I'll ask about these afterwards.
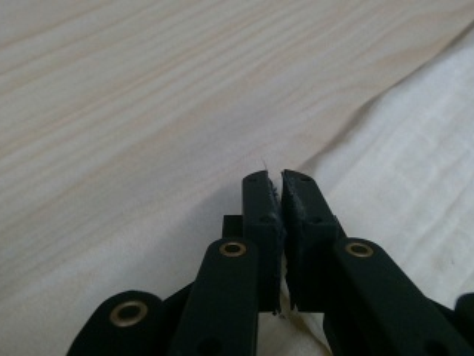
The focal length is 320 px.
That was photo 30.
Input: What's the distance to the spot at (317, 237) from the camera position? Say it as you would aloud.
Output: Seventy-five millimetres
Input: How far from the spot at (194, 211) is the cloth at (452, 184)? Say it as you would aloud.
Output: One hundred millimetres
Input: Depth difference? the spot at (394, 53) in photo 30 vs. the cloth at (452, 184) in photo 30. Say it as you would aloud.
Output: Twenty-six millimetres
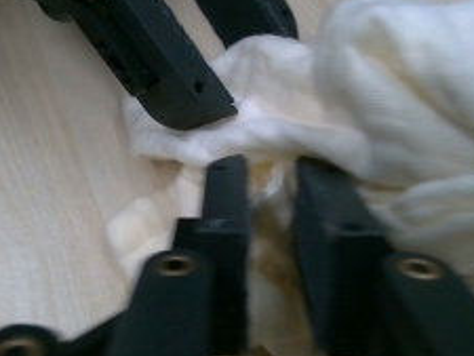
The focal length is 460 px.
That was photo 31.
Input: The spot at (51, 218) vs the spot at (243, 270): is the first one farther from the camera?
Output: Yes
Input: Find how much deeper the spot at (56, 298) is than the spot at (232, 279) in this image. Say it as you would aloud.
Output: Sixty millimetres
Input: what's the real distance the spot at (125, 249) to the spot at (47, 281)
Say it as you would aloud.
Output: Twenty-six millimetres
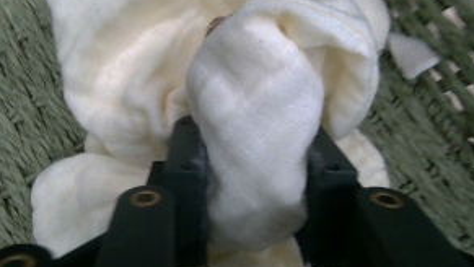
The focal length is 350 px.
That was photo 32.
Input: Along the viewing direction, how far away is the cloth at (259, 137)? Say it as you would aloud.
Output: Eighty-three millimetres
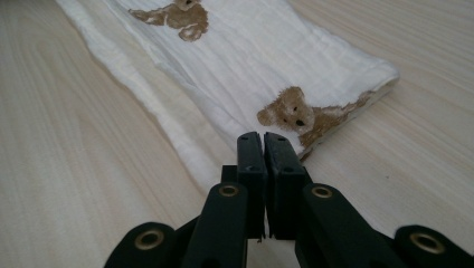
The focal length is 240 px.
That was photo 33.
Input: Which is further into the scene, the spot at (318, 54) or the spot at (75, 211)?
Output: The spot at (318, 54)
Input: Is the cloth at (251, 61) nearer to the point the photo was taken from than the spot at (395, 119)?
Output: No
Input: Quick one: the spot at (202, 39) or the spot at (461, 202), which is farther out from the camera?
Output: The spot at (202, 39)
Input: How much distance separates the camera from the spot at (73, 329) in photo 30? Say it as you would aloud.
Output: One hundred two millimetres
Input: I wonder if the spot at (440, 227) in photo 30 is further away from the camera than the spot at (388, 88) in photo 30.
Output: No
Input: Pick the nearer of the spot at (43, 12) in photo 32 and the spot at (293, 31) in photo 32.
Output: The spot at (293, 31) in photo 32
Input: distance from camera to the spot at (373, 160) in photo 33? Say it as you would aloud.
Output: One hundred thirty-four millimetres
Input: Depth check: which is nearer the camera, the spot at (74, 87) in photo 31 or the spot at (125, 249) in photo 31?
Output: The spot at (125, 249) in photo 31
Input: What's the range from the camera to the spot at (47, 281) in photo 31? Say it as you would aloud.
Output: One hundred thirty-five millimetres
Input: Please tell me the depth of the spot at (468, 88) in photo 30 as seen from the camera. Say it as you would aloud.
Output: One hundred forty millimetres
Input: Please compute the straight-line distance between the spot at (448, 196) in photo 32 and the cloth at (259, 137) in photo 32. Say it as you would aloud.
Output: Ninety-six millimetres
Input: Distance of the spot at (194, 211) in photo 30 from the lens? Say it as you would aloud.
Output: One hundred seventeen millimetres
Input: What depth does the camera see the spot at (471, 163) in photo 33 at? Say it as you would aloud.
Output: One hundred twenty-nine millimetres
